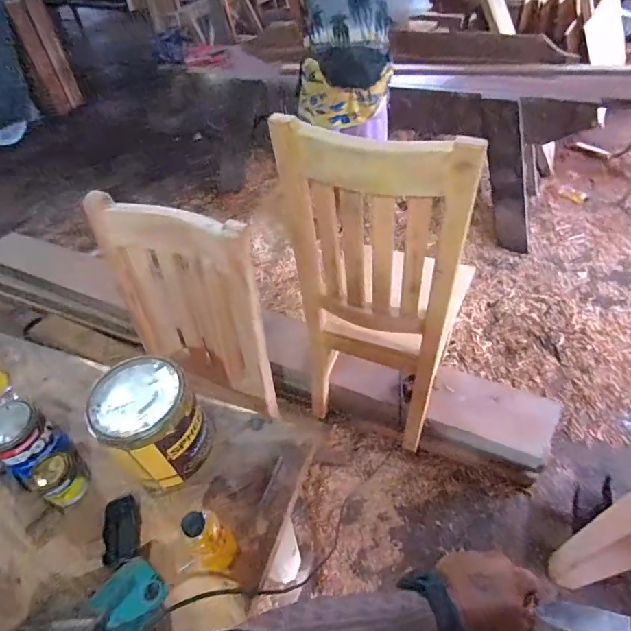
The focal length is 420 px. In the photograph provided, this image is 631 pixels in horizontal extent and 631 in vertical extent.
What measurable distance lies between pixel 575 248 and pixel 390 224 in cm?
191.6

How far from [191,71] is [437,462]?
2.440 m

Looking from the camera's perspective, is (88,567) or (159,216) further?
(159,216)

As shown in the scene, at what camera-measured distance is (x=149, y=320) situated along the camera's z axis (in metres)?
1.076

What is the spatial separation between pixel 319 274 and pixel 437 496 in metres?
0.913

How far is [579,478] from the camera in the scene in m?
1.451

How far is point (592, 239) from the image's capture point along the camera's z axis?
2.347 metres

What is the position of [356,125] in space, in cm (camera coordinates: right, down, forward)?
(18.0, -82.6, 182.4)

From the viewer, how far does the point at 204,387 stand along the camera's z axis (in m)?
1.166

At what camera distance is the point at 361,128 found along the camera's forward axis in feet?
6.036

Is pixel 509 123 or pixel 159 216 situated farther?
pixel 509 123

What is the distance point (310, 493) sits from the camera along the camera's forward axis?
4.742ft

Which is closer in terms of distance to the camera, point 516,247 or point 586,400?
point 586,400

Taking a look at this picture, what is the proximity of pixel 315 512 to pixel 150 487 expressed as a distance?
0.792m

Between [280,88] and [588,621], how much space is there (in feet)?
7.964

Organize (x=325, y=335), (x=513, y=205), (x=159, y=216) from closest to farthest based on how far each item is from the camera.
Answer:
(x=159, y=216) → (x=325, y=335) → (x=513, y=205)

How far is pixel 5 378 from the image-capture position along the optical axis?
89.5 cm

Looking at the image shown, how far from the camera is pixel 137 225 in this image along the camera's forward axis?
86.7cm

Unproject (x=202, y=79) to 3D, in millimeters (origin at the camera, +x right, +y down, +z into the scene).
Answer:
(-642, -1344, 2391)

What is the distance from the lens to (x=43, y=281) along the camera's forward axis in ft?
6.767

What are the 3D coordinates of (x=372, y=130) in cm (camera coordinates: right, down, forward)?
(25.0, -81.6, 185.6)

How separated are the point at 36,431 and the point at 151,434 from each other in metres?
0.270

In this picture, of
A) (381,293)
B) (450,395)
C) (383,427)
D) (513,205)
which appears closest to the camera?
(381,293)
